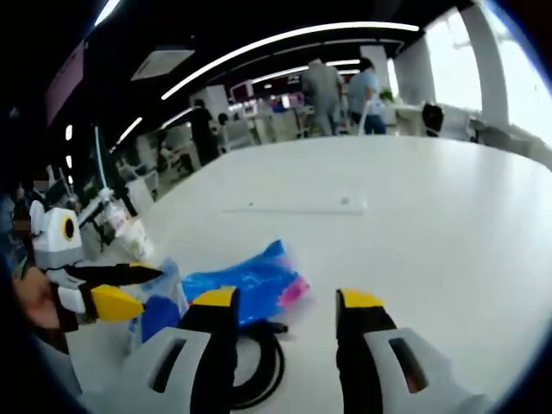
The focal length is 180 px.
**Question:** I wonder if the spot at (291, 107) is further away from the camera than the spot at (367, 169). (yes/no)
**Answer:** yes

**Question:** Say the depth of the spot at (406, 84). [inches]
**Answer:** 131.5 in

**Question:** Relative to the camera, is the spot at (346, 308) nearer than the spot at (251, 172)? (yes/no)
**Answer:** yes

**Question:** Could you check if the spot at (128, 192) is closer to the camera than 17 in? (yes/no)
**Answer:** no

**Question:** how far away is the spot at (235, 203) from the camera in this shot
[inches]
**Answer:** 16.5 in

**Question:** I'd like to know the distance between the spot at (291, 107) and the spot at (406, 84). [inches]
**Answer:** 144.7 in

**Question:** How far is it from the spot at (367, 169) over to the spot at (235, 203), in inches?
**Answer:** 13.4 in

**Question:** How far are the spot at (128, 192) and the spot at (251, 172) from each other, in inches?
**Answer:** 22.7 in

